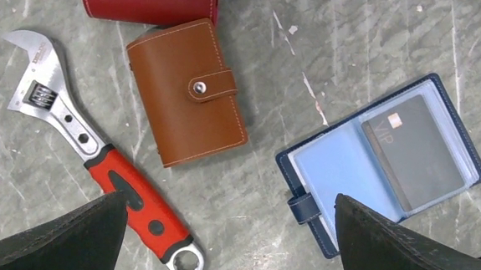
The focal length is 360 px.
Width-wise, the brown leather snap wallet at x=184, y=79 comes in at 7cm.
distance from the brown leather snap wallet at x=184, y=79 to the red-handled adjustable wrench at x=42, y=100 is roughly 12cm
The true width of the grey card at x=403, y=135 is 5cm.
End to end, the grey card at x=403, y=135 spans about 8cm.
